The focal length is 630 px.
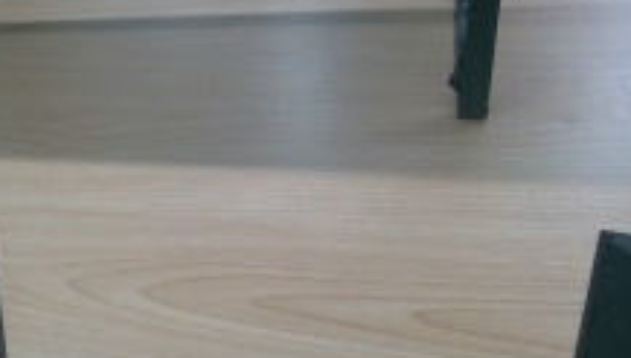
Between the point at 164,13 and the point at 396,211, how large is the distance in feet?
1.221

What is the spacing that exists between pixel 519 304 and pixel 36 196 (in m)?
0.194

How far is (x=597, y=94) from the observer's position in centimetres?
31.6

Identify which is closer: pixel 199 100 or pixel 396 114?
pixel 396 114

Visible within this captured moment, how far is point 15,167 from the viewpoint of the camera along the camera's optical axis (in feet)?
0.946

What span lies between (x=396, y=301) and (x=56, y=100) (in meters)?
0.268

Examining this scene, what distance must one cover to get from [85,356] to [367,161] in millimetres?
142

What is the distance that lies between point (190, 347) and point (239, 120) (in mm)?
165

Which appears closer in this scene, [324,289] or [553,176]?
[324,289]

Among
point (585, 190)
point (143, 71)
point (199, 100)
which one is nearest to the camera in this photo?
point (585, 190)

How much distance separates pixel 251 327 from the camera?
0.181 m

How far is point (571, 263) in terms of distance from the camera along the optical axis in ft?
0.667

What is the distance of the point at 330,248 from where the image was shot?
0.215 metres

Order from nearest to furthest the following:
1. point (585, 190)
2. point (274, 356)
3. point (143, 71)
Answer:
point (274, 356) → point (585, 190) → point (143, 71)

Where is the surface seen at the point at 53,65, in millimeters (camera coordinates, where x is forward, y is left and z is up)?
(432, 185, 81)

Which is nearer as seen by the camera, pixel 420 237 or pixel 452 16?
pixel 420 237

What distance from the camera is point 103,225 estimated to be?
0.234 metres

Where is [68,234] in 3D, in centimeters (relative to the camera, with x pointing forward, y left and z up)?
(23.0, 9.4, -2.1)

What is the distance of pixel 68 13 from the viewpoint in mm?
561

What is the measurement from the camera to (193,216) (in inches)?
9.32

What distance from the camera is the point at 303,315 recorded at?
186 mm

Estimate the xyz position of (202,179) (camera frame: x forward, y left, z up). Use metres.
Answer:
(0.264, 0.048, 0.000)

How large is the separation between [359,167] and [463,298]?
89 millimetres
